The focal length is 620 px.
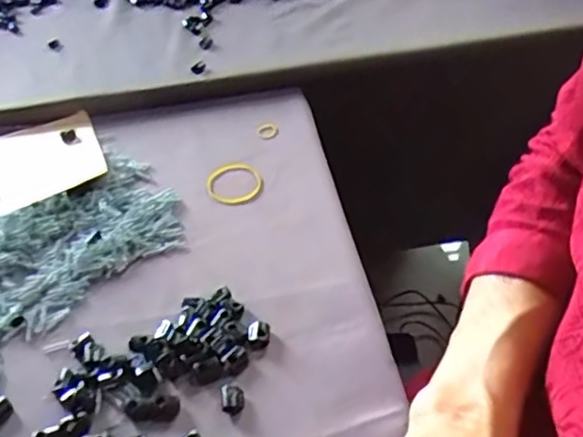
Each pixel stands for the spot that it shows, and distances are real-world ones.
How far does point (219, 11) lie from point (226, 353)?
51.4 cm

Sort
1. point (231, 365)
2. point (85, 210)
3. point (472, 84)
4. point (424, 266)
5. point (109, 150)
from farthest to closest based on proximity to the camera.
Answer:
1. point (424, 266)
2. point (472, 84)
3. point (109, 150)
4. point (85, 210)
5. point (231, 365)

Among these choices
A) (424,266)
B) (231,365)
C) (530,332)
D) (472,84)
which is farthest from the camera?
(424,266)

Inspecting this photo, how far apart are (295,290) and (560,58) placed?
62.2 centimetres

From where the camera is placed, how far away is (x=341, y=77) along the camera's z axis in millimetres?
666

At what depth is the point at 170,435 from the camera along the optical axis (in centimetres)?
34.0

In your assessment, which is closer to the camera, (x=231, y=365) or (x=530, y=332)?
(x=530, y=332)

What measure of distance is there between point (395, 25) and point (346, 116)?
0.128 metres

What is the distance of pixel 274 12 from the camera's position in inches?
28.65

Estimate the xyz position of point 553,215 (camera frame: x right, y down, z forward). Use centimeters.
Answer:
(14.7, -0.2, 34.5)

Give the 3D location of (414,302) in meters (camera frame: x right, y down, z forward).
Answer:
(0.212, 0.144, 1.062)

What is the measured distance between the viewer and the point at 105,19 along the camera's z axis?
2.452ft

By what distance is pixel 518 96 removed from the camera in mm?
843

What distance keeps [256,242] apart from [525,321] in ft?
0.688

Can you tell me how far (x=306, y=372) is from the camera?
36.9cm

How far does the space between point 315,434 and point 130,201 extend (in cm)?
24.9

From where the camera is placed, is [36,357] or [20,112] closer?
[36,357]

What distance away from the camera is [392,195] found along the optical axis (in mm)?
822

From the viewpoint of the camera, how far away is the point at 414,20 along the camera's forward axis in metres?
0.748

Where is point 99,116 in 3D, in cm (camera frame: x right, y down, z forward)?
(-18.7, -9.9, 60.2)

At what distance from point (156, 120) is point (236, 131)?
8.5cm

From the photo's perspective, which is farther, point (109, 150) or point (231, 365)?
point (109, 150)

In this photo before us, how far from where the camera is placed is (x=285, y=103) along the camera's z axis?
1.990ft
